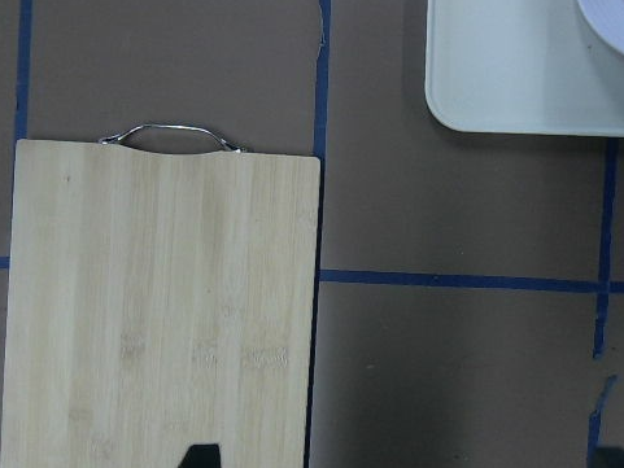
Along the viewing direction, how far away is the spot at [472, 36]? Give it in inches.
19.5 inches
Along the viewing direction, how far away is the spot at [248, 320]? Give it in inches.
19.2 inches
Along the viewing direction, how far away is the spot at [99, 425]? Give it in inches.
19.3 inches
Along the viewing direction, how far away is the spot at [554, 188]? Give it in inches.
19.3 inches
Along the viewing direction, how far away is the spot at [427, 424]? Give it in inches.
19.3 inches
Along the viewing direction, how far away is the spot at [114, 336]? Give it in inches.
19.4 inches
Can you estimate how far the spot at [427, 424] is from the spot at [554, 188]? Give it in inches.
8.8 inches
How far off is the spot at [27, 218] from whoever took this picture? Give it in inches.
19.6 inches
